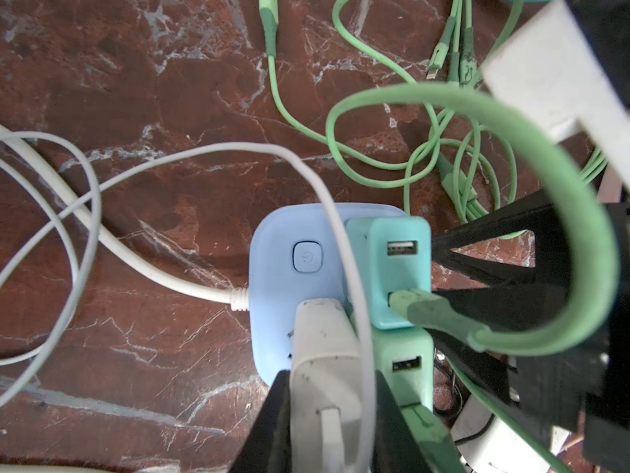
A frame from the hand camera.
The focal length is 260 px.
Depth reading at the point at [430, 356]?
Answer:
Roughly 4.0 inches from the viewpoint.
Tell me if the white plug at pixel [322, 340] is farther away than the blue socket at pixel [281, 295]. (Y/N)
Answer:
N
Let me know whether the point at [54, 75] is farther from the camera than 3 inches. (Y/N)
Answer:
Y
